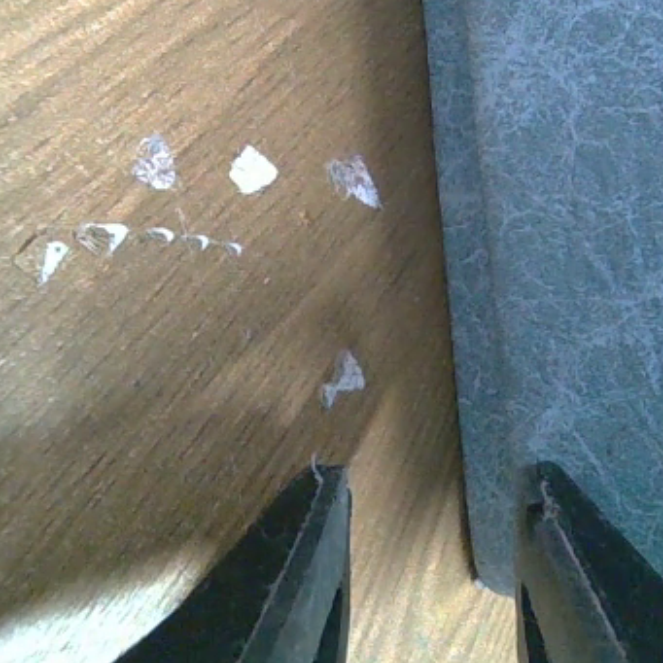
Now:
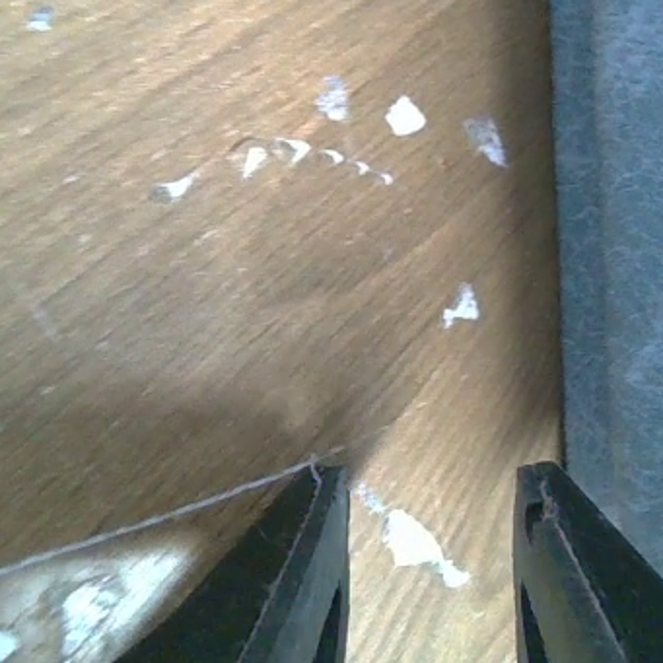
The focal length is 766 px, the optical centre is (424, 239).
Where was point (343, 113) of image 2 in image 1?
[171, 179]
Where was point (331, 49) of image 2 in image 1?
[147, 103]
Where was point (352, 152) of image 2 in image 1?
[188, 224]
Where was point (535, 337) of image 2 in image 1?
[433, 390]
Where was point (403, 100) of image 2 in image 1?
[248, 150]
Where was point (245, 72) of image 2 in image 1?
[30, 149]
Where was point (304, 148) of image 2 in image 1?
[122, 231]
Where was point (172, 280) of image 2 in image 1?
out of view
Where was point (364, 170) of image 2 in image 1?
[206, 243]
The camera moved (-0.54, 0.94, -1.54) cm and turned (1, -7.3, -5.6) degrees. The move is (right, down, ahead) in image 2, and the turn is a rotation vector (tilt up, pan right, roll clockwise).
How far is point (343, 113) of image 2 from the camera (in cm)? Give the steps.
Same point in image 1: (171, 179)
Lens distortion: small
Without the rotation = (171, 179) rotated by (-1, 7.3, 5.6) degrees = (282, 175)
Parallax in y = 175 - 113 = 62 px
Pixels from centre = 175 - 239 = -64 px
Depth = (focal length * move down - pixels from centre * move ahead) / parallax = (766 * 0.94 - (-64) * (-1.54)) / 62 = (720.04 - 98.56) / 62 = 621.48 / 62 = 10.0 cm
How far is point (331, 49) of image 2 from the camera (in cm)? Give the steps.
Same point in image 1: (147, 103)
Lens distortion: small
Without the rotation = (147, 103) rotated by (-1, 7.3, 5.6) degrees = (267, 101)
Parallax in x = 267 - 331 = -64 px
Pixels from centre = 267 - 424 = -157 px
Depth = (focal length * move right - pixels from centre * move ahead) / parallax = (766 * (-0.54) - (-157) * (-1.54)) / (-64) = (-413.64 - 241.78) / (-64) = -655.42 / (-64) = 10.2 cm
